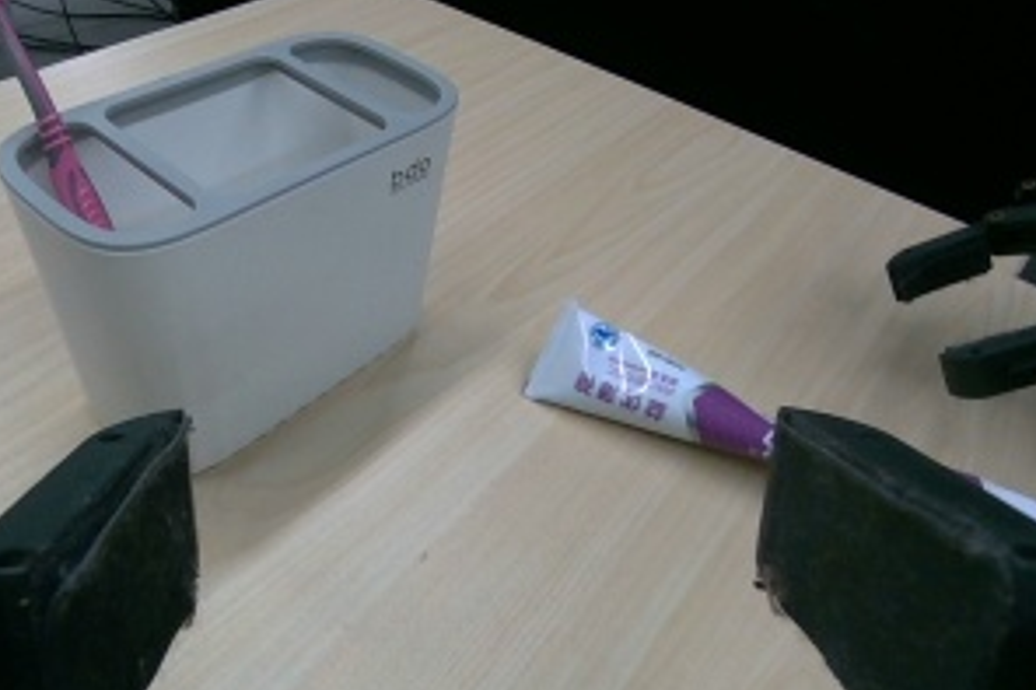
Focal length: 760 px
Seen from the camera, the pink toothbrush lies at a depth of 0.24 meters.
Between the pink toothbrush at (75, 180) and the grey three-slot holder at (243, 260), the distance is 0.06 meters.
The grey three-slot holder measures 0.15 meters across.
